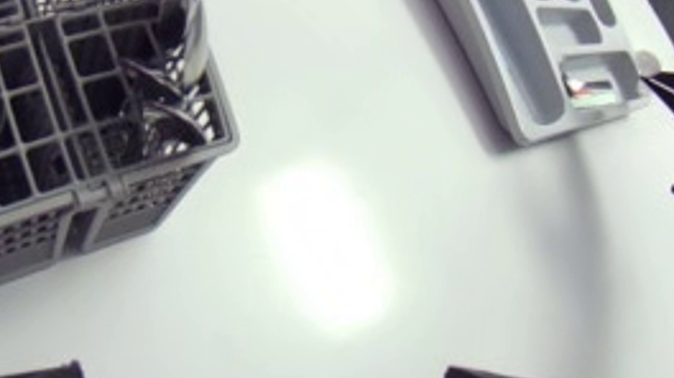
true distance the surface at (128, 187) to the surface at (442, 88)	13.0 inches
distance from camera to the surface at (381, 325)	14.3 inches
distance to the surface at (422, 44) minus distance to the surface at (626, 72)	-5.7 inches
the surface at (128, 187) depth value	7.4 inches
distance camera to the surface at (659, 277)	22.1 inches
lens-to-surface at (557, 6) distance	21.1 inches
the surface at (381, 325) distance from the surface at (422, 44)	9.4 inches
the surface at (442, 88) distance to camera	18.3 inches
